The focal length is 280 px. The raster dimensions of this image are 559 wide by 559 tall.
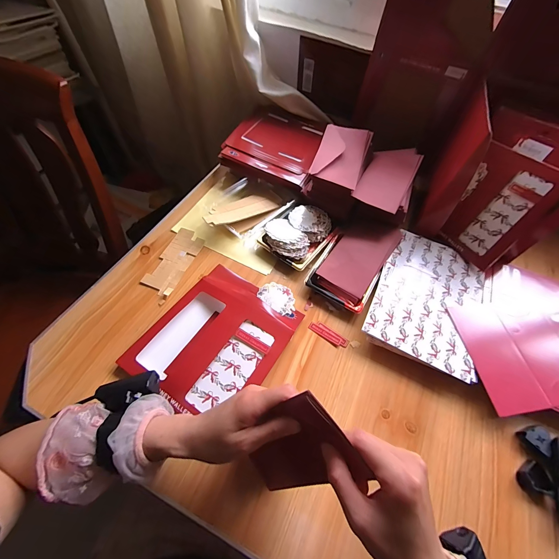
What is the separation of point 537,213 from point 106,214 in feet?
2.86

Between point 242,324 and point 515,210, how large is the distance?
0.51m

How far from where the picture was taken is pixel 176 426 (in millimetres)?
303

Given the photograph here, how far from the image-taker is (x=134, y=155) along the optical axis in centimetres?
109.7

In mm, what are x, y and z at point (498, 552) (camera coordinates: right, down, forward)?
(267, 333, 340)

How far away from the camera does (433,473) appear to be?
0.38m

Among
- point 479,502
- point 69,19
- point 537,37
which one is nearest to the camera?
point 479,502

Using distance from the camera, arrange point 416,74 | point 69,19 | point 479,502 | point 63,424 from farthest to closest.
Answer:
point 69,19 > point 416,74 > point 479,502 > point 63,424

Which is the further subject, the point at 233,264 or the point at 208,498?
the point at 233,264

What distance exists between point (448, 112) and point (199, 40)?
2.079ft

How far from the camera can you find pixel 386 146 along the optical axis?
2.302 feet

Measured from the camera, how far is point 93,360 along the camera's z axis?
1.406 feet

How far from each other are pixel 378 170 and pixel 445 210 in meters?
0.16

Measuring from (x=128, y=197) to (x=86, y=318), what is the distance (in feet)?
2.82

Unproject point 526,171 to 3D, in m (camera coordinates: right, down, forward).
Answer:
(0.418, -0.182, 0.472)

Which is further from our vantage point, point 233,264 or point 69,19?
point 69,19

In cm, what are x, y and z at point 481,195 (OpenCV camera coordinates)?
(38.3, -16.0, 53.0)

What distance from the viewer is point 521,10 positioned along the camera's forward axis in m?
0.47

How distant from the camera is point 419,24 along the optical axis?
526 millimetres

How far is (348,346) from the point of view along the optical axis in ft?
1.55

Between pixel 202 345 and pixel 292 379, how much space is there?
0.15 meters

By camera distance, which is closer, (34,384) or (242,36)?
(34,384)

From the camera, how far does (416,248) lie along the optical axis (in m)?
0.56
